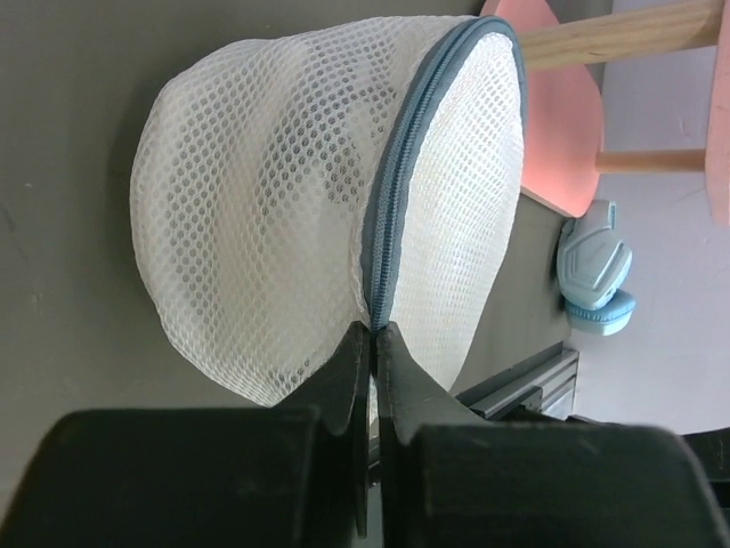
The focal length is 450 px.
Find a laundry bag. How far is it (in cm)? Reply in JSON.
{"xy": [325, 176], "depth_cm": 13.2}
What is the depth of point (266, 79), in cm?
14.6
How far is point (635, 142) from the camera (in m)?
0.72
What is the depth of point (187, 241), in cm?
15.8
